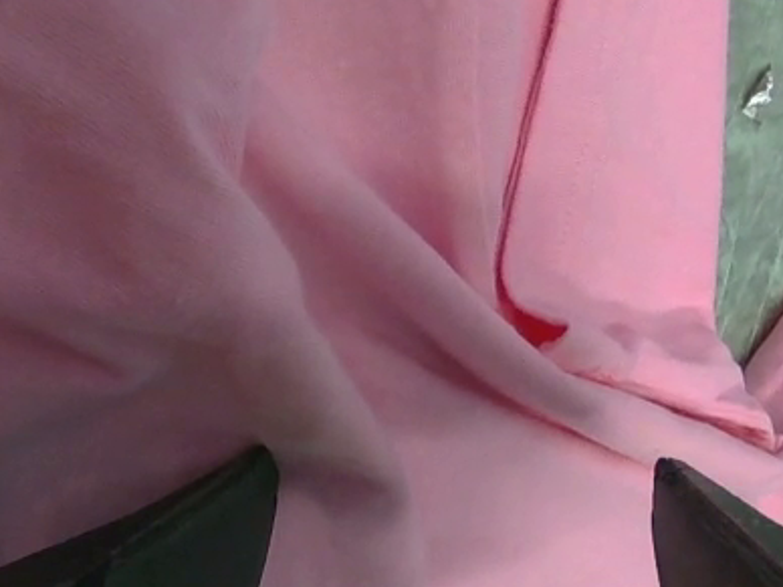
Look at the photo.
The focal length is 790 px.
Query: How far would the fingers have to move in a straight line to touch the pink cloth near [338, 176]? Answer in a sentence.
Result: The gap from the gripper tips to the pink cloth is around 0.058 m.
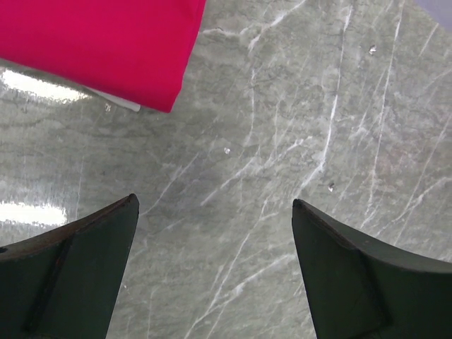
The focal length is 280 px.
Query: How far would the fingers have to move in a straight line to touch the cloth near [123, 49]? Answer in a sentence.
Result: The gap from the gripper tips to the cloth near [123, 49] is around 0.118 m.
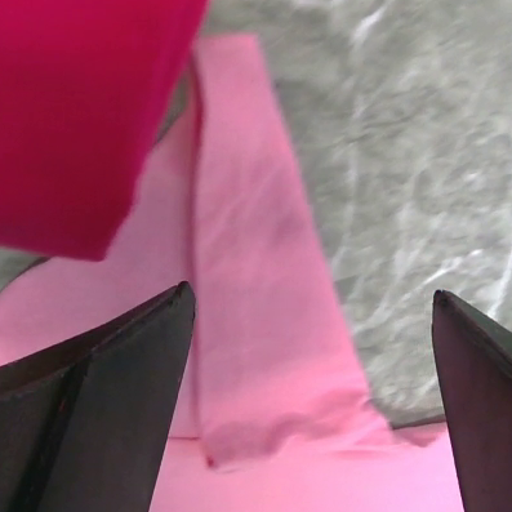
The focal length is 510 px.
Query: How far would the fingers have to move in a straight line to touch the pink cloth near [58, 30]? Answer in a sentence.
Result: The gap from the gripper tips to the pink cloth near [58, 30] is around 0.091 m.
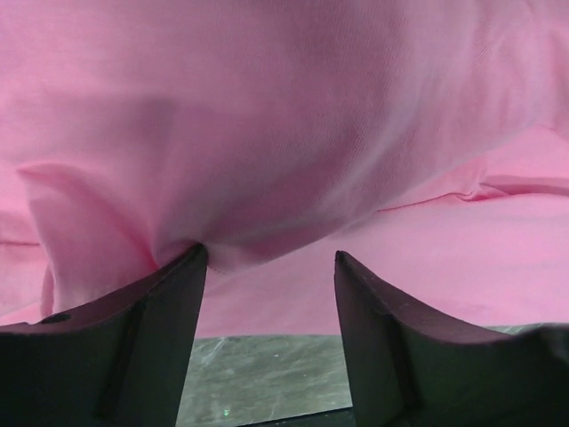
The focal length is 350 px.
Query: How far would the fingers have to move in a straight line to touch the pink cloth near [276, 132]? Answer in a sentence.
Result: The gap from the gripper tips to the pink cloth is around 0.056 m.
